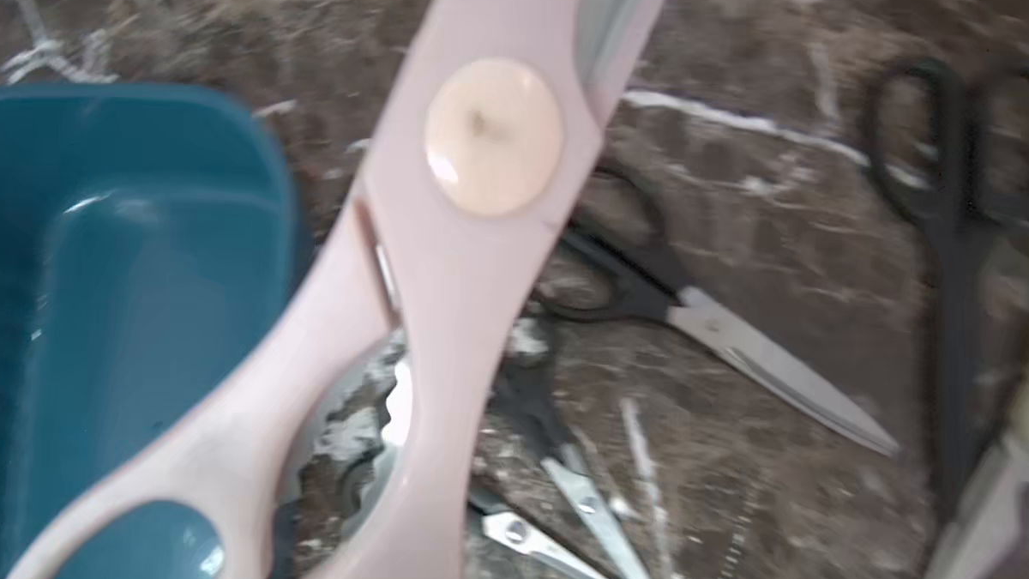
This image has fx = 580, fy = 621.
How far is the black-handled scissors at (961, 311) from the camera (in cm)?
21.7
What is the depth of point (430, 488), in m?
0.08
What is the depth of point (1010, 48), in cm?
24.1
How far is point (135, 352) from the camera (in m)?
0.27
